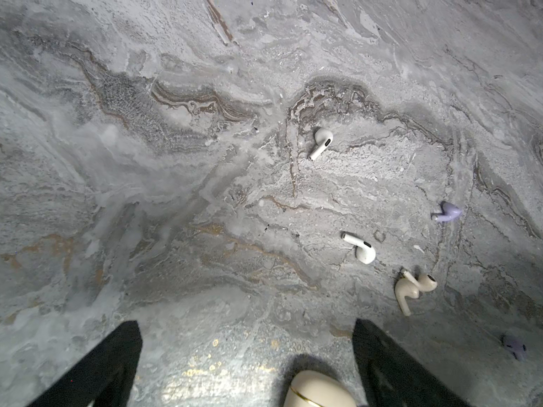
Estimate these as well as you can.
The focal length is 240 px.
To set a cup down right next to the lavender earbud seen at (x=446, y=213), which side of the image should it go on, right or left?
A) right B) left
A) right
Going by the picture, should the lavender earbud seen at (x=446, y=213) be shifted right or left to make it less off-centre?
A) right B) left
B) left
